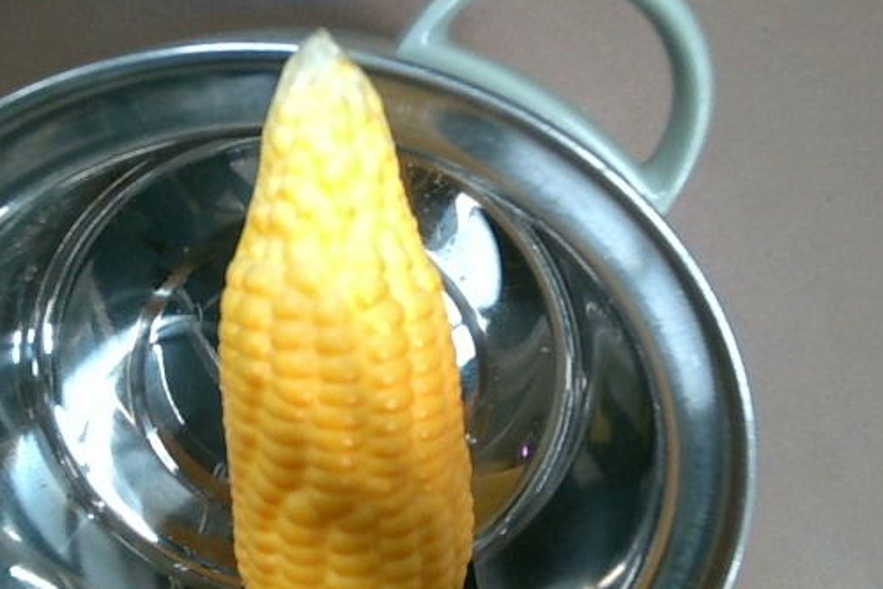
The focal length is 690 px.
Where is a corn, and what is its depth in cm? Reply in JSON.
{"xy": [340, 379], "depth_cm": 10.6}
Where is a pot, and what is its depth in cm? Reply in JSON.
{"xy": [34, 473], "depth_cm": 22.4}
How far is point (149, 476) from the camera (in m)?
0.252
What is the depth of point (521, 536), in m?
0.234
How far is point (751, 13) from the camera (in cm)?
25.0
